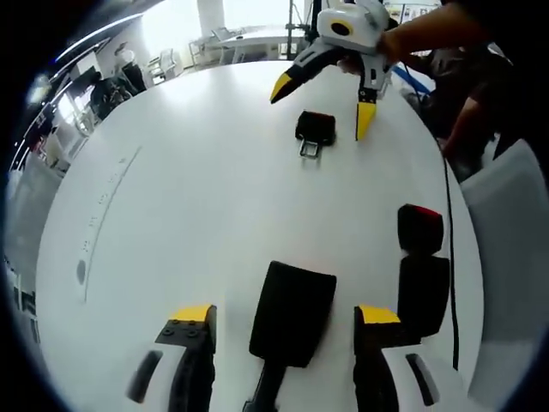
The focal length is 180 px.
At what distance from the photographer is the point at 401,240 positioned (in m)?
0.15

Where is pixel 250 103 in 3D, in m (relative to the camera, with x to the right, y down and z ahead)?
(-0.055, -0.205, 0.270)

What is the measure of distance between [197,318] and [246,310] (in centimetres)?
5.8

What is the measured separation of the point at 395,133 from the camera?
23.6 cm

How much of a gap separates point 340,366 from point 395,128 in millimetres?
347

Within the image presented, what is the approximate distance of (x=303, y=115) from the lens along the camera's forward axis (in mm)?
212

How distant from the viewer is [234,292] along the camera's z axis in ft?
0.47

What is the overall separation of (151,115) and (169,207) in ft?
1.07

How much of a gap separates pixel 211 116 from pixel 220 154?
113 mm

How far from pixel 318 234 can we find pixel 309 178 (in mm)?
65

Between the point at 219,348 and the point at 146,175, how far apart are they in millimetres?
246

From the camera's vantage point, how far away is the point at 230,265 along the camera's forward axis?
0.15 meters

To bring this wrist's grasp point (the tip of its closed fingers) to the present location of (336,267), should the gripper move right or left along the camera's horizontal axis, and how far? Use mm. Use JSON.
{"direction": "right", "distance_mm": 44}

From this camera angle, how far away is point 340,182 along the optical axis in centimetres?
18.9

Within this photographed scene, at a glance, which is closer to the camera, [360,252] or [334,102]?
[360,252]

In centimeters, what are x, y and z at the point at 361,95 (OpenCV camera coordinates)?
(9.3, -14.6, 16.2)

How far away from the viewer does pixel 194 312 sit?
0.296ft

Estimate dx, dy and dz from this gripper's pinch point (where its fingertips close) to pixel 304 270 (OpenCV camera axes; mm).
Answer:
(12, -23, 7)

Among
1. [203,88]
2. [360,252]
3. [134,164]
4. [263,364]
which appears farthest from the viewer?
[203,88]

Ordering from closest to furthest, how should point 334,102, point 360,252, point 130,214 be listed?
point 360,252
point 130,214
point 334,102

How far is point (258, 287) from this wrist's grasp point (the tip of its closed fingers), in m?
0.04

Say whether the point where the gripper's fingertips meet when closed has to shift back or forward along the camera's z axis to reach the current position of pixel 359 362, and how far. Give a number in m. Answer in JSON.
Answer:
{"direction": "back", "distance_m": 0.058}

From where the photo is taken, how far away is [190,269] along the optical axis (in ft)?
0.50

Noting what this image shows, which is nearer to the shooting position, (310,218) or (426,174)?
(310,218)

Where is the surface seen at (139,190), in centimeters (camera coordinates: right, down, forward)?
(-20.3, -4.1, 19.7)

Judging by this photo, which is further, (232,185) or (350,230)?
(232,185)

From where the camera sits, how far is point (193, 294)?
0.465ft
